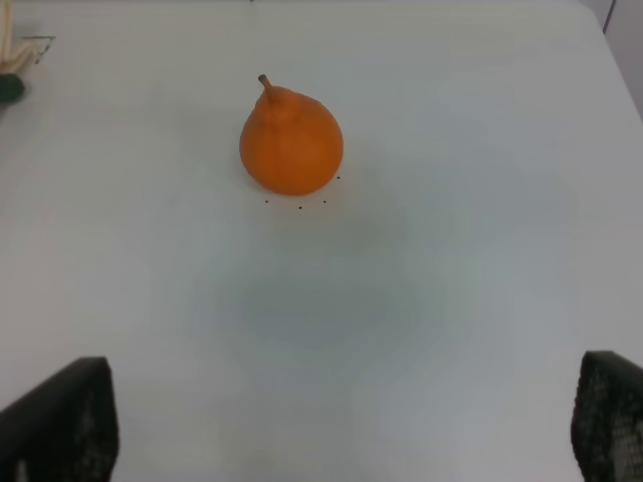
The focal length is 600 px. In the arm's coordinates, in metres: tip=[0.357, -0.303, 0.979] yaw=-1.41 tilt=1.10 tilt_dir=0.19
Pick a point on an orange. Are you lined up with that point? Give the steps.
Orange: pixel (291, 141)
Where the gripper would land if lowered vertically: below the picture
Offset right in the picture ≈ -0.034 m
Offset up in the picture ≈ 0.298 m
Picture right, in the arm's axes = (cos(yaw), sin(yaw)) = (cos(-1.41), sin(-1.41)) = (0.160, -0.987)
Picture up, in the arm's axes = (-sin(yaw), cos(yaw)) = (0.987, 0.160)
Move = offset right × picture right + offset up × picture up = -0.034 × (0.160, -0.987) + 0.298 × (0.987, 0.160) = (0.289, 0.081) m
New position = tip + move = (0.357, -0.303) + (0.289, 0.081) = (0.646, -0.222) m
Distance to move = √(0.289² + 0.081²) = 0.300 m
Lined up (within 0.02 m)? 0.300 ≥ 0.02, so no
